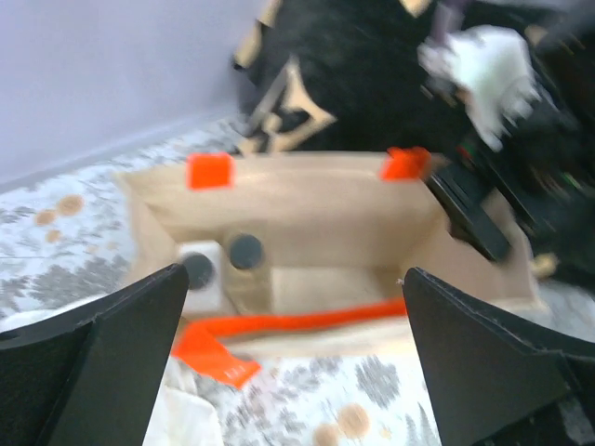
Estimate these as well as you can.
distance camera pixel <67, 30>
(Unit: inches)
17.6

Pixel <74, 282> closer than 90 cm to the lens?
Yep.

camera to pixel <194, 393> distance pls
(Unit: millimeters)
452

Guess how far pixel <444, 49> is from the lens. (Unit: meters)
0.258

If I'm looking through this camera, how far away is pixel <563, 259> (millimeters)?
460

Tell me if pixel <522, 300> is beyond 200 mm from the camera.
Yep.

